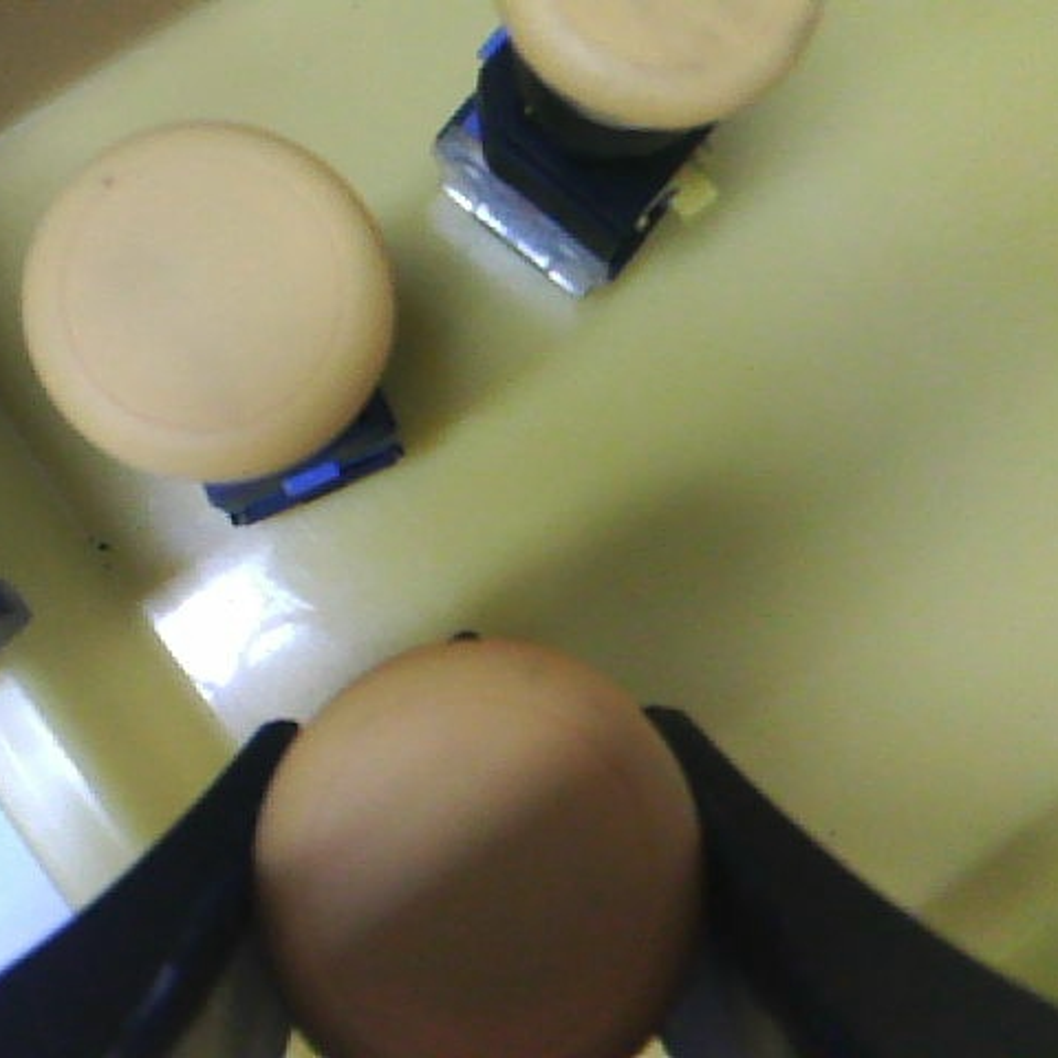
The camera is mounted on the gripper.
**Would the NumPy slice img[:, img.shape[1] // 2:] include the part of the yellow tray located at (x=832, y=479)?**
yes

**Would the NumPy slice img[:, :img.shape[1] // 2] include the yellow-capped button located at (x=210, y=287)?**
yes

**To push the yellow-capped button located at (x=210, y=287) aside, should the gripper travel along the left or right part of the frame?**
left

